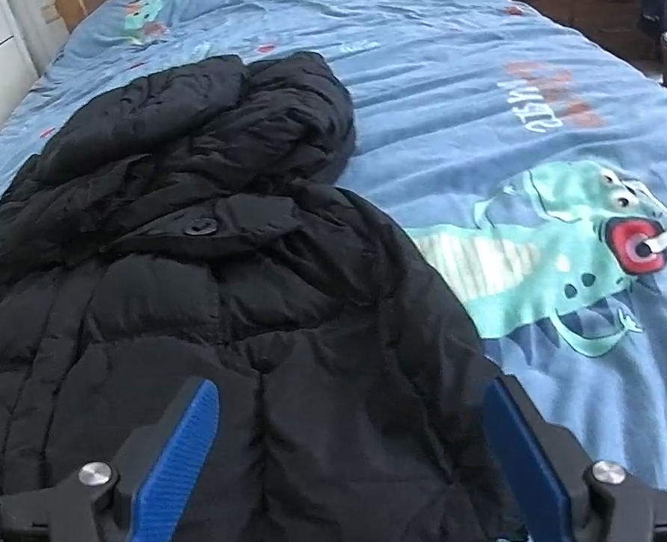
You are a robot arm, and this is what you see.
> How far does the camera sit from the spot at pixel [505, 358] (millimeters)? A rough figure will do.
302
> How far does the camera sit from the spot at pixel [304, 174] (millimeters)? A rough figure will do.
431
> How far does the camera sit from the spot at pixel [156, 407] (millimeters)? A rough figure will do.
261
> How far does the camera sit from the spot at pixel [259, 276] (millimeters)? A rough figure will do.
340
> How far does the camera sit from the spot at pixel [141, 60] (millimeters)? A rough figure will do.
1030
